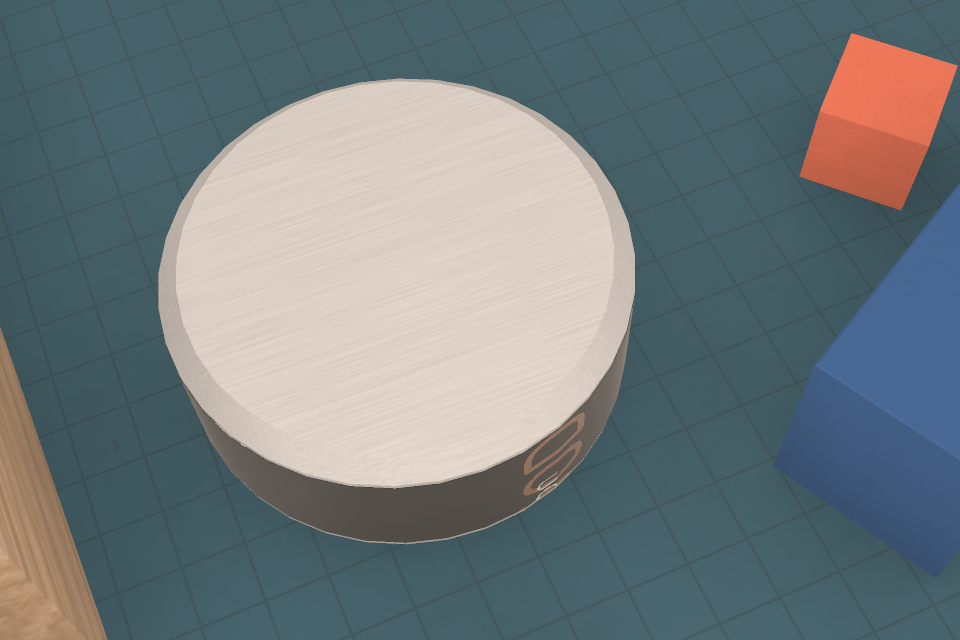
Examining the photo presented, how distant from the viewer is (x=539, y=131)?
25.0cm

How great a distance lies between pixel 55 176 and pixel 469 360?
0.382 feet

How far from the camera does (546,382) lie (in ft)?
0.735

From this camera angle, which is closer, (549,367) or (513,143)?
(549,367)

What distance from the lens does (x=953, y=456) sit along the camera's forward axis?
209 mm

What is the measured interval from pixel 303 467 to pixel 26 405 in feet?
0.213

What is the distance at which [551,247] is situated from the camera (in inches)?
9.34

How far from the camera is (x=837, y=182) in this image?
0.282 metres

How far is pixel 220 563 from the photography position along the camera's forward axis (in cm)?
24.7

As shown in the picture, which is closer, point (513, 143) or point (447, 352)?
point (447, 352)

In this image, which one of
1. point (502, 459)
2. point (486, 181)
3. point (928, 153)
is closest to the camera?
point (502, 459)

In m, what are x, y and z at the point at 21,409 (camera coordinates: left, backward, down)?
(0.083, -0.245, 0.016)

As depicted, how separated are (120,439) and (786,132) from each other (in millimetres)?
153

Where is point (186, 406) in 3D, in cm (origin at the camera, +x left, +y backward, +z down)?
(5.7, -26.3, 1.7)

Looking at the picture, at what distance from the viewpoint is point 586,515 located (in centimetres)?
24.9

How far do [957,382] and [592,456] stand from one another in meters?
0.070

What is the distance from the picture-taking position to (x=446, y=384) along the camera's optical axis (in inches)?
8.83
